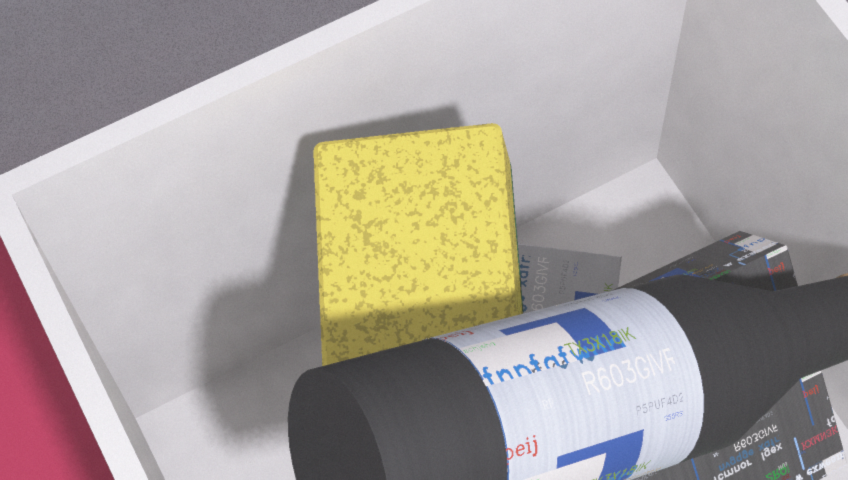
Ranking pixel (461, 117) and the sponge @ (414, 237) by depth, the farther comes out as pixel (461, 117).
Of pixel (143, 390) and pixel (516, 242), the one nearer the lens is pixel (516, 242).
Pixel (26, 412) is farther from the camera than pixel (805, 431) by 13 cm.
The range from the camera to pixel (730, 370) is 51 cm.
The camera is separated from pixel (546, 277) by 69 cm.
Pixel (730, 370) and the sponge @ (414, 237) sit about 12 cm from each other.
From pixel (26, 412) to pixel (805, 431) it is 36 cm.
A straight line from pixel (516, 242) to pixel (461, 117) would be 9 cm long.
